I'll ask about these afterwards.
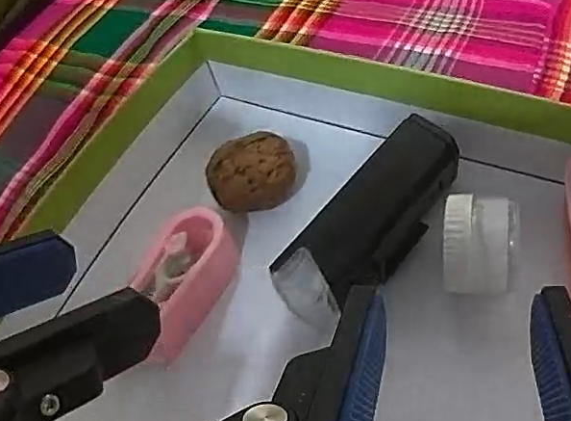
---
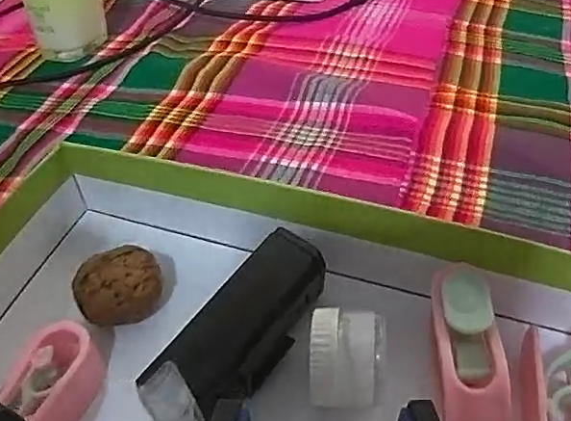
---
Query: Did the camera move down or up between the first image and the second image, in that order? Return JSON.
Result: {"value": "up"}
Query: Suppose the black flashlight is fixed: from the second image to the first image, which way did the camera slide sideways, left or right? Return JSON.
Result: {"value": "left"}
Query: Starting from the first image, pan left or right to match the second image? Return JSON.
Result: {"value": "right"}
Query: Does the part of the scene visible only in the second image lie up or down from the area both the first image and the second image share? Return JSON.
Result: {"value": "up"}
